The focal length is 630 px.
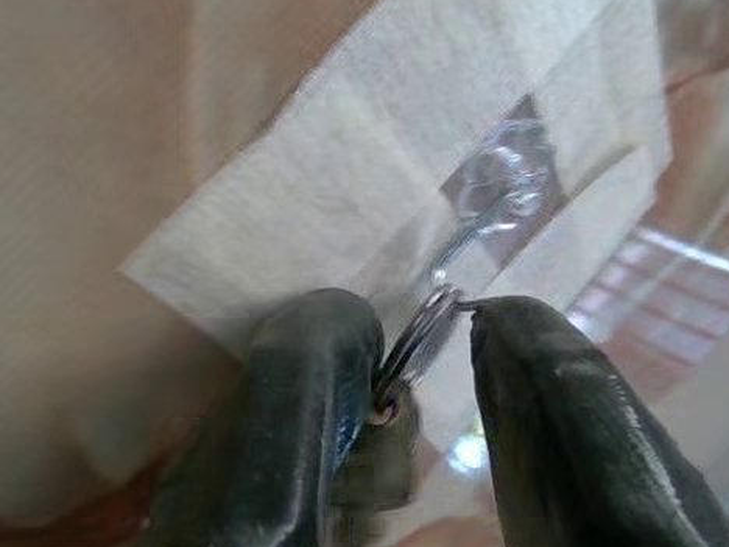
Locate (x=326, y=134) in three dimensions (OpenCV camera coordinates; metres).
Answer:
(-0.006, -0.020, 0.092)

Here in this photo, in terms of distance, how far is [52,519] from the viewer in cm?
9.1

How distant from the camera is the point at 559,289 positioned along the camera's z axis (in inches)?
6.21

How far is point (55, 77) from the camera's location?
0.07 meters

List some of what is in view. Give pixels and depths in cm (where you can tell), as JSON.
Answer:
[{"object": "hook", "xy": [499, 200], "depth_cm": 12.3}, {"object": "key ring", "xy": [415, 337]}]

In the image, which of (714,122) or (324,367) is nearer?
(324,367)

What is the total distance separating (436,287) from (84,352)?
0.07 meters

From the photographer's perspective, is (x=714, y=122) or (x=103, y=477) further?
(x=714, y=122)

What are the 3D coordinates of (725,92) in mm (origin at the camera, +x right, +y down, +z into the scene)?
(94, -47, 165)

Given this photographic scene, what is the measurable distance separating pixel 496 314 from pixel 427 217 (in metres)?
0.03

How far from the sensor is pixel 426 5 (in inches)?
3.63

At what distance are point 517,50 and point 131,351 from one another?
79mm

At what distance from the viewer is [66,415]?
85mm

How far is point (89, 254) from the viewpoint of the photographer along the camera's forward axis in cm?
7.8

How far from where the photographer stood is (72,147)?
72 mm

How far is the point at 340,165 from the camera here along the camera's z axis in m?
0.10
